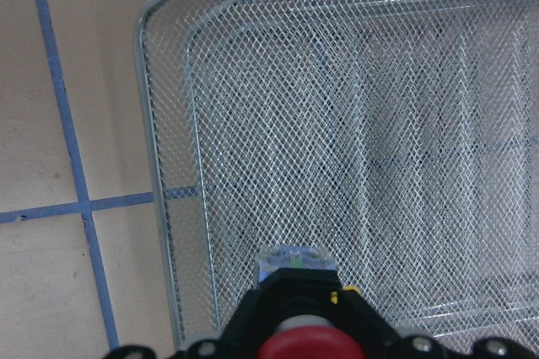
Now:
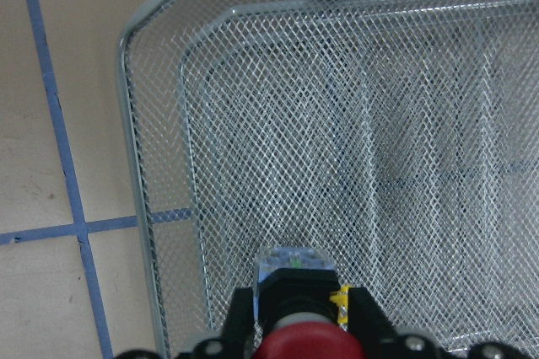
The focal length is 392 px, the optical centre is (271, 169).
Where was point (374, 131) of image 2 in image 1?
[365, 114]
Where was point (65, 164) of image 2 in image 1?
[70, 145]
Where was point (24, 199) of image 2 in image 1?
[30, 178]
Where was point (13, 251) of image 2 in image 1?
[19, 229]
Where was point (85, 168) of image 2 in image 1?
[89, 149]
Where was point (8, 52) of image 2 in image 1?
[15, 37]
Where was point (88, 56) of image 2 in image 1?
[93, 41]
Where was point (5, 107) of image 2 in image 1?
[11, 89]
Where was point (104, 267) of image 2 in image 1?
[107, 243]
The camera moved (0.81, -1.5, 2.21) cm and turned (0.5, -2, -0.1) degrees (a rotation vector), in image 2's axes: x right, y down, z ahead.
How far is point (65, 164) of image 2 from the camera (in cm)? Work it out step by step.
Match in image 1: (70, 145)
Lens distortion: small
With the camera's turn undone = (70, 145) rotated by (-0.5, 2, 0.1) degrees = (87, 148)
Shift in x = 87 - 65 = 22 px
Pixels from centre = 87 - 271 = -184 px
Depth = (focal length * move right - pixels from centre * move ahead) / shift = (392 * 0.81 - (-184) * 2.21) / 22 = (317.52 - (-406.64)) / 22 = 724.16 / 22 = 32.9 cm
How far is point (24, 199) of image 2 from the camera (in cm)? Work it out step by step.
Match in image 1: (30, 178)
Lens distortion: small
With the camera's turn undone = (30, 178) rotated by (-0.5, 2, 0.1) degrees = (48, 181)
Shift in x = 48 - 24 = 24 px
Pixels from centre = 48 - 271 = -223 px
Depth = (focal length * move right - pixels from centre * move ahead) / shift = (392 * 0.81 - (-223) * 2.21) / 24 = (317.52 - (-492.83)) / 24 = 810.35 / 24 = 33.8 cm
